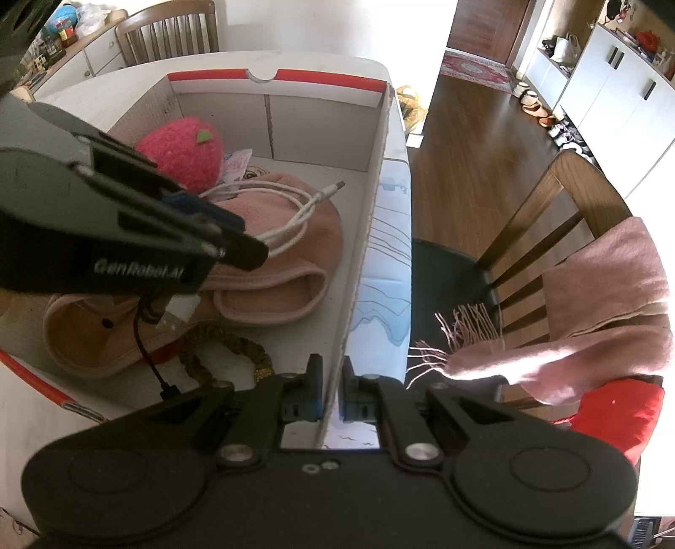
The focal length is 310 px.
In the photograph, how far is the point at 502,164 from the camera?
140.4 centimetres

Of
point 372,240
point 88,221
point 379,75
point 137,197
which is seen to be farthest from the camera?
point 379,75

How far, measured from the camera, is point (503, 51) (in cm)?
189.3

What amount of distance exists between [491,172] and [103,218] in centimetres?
165.6

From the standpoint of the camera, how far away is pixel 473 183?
51.72 inches

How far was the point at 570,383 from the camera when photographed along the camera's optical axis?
29.9cm

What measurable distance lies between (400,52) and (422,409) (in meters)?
1.28

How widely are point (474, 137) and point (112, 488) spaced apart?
189.2 centimetres

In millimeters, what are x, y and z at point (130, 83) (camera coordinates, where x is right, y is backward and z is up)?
(-380, -402, 383)

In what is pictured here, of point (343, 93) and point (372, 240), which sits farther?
point (372, 240)

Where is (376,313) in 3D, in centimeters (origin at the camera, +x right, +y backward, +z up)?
(3.3, -23.9, -2.0)

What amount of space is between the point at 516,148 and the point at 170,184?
194.6cm

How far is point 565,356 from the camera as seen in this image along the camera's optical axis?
31.3 centimetres

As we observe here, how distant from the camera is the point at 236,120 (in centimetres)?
25.8

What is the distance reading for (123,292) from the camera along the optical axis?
0.07m

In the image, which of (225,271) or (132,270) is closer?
(132,270)

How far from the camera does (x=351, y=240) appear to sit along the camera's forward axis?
261 millimetres

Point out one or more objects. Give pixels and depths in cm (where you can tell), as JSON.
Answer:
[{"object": "braided olive ring", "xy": [228, 351]}, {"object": "pink fleece hat", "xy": [295, 270], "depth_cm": 20.4}, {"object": "white table", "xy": [392, 296], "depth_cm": 24.7}, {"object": "wooden chair", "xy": [561, 224]}, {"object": "pink scarf", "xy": [608, 304]}, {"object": "cardboard box", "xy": [371, 199]}]
